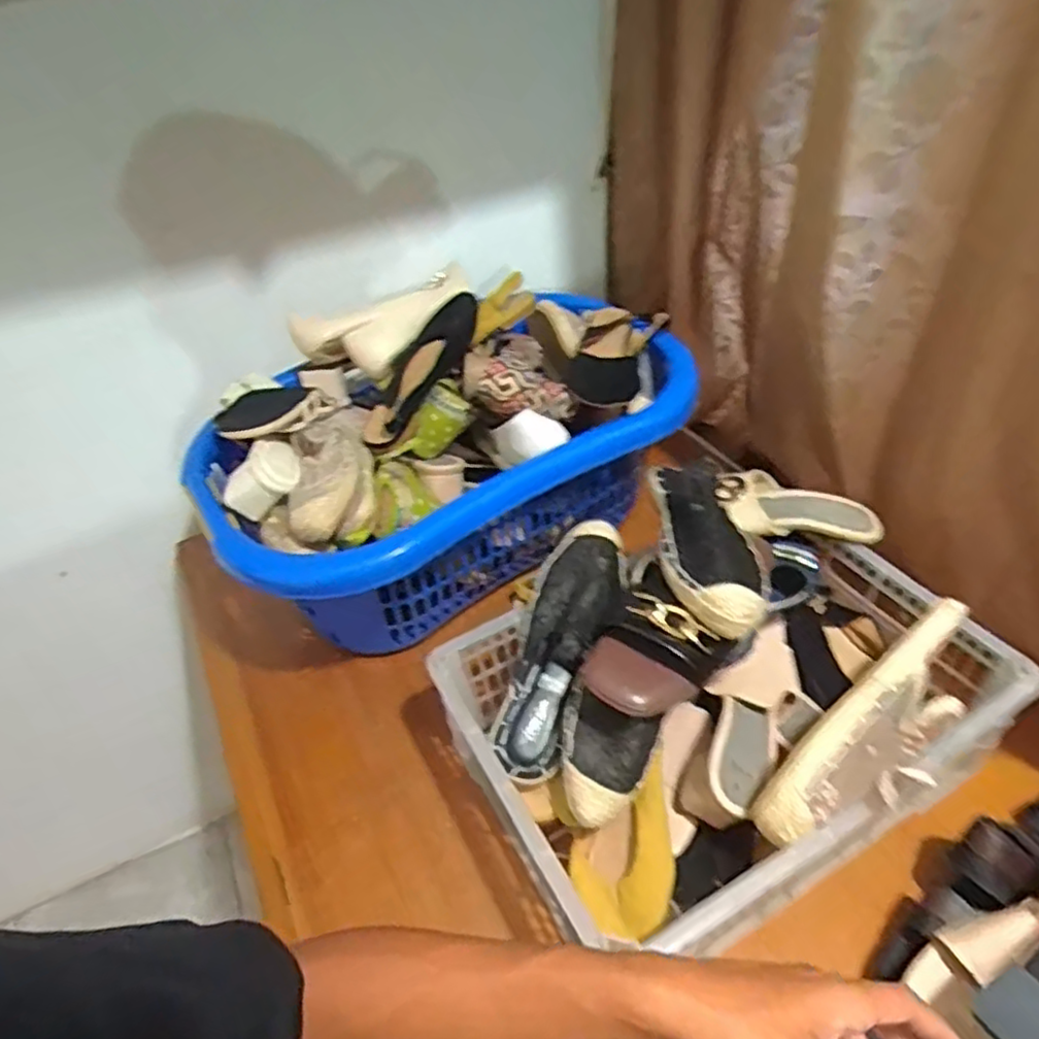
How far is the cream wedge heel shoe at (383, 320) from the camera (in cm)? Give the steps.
Edges: (296, 347), (470, 290)
True size across the line of sight ~ 23.8 cm
Size in pixels = sqrt((470 - 296)**2 + (347 - 290)**2) = 183 px
Focal length ~ 690 px
Depth = focal length * true size / size in pixels = 690 * 23.8 / 183 = 89.7 cm
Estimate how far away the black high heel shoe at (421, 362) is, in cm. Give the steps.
Edges: (478, 302), (364, 438)
True size across the line of sight ~ 21.8 cm
Size in pixels = sqrt((478 - 364)**2 + (438 - 302)**2) = 177 px
Depth = focal length * true size / size in pixels = 690 * 21.8 / 177 = 85.0 cm
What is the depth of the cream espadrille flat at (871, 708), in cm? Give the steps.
Edges: (968, 610), (756, 829)
True size across the line of sight ~ 24.3 cm
Size in pixels = sqrt((968 - 756)**2 + (829 - 610)**2) = 305 px
Depth = focal length * true size / size in pixels = 690 * 24.3 / 305 = 55.0 cm
